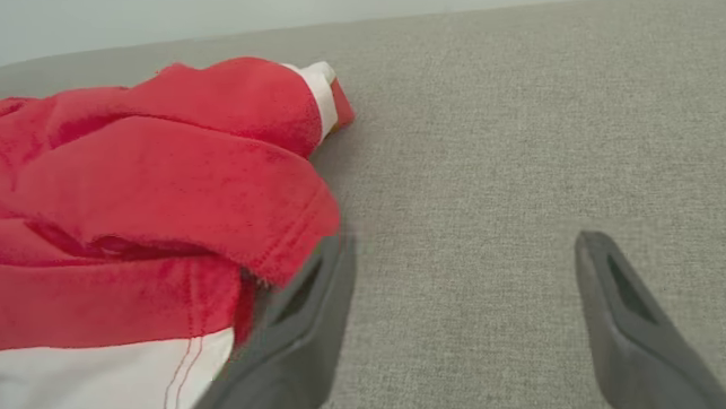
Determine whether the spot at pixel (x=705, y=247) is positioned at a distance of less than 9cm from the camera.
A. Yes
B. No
B

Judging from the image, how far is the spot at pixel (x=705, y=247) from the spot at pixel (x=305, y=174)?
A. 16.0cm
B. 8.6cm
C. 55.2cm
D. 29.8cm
A

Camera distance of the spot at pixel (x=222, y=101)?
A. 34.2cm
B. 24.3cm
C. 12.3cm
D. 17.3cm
B

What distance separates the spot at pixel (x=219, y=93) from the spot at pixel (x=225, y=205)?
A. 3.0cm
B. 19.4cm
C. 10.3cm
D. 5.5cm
D

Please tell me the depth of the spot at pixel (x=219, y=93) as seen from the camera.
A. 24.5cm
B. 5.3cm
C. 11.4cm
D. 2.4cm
A

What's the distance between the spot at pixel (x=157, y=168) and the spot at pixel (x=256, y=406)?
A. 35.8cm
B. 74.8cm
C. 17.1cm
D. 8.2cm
C

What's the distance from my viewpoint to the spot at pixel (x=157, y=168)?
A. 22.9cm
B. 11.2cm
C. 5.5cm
A

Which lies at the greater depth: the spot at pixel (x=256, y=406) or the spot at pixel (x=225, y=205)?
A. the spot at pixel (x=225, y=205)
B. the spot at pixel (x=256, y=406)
A

